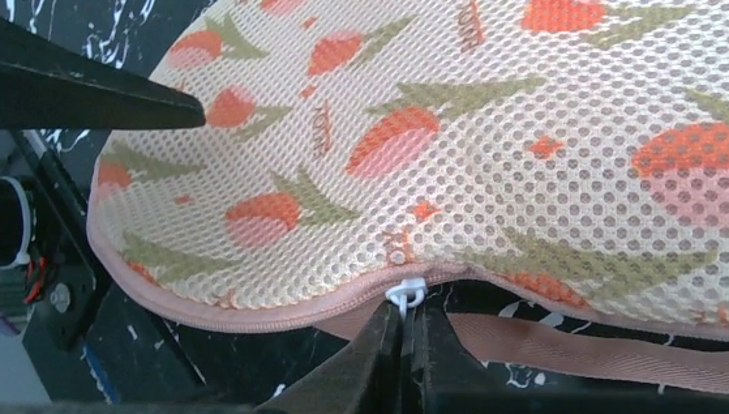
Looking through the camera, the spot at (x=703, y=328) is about 10.7 centimeters away.
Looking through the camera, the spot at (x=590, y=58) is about 13.4 centimeters away.
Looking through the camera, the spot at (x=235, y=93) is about 20.9 centimeters away.
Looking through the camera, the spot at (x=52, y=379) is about 41.7 centimeters away.
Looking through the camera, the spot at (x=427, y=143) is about 14.8 centimeters away.
